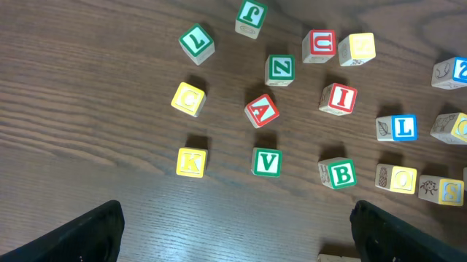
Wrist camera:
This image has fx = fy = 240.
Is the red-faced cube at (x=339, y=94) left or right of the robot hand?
Right, as far as I can tell.
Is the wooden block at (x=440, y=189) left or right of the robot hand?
Right, as far as I can tell.
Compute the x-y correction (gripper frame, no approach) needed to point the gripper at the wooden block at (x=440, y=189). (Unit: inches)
Shift 9.5 inches right and 4.3 inches down.
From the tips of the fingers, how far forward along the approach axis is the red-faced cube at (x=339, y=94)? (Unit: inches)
Something like 7.7 inches.
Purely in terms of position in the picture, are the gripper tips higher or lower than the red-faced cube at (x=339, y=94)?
In the picture, the gripper tips appear lower than the red-faced cube at (x=339, y=94).
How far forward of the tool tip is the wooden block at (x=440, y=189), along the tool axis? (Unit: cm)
That'd be 14.6 centimetres.
